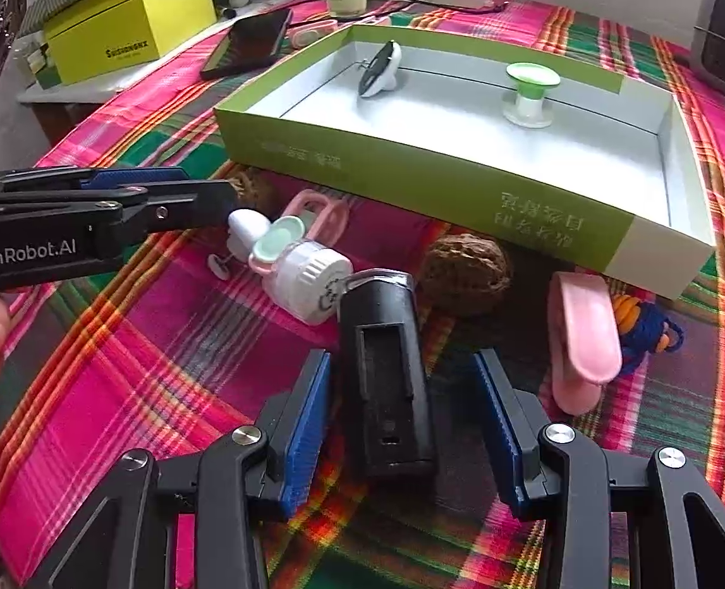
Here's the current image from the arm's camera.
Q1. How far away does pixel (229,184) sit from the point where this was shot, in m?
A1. around 0.148 metres

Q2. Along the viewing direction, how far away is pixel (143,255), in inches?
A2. around 6.9 inches

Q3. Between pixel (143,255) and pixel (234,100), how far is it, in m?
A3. around 0.096 metres

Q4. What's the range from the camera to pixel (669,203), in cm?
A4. around 15.2 centimetres

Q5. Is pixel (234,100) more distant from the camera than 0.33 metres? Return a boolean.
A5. false

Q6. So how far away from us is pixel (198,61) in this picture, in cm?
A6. around 33.6 centimetres

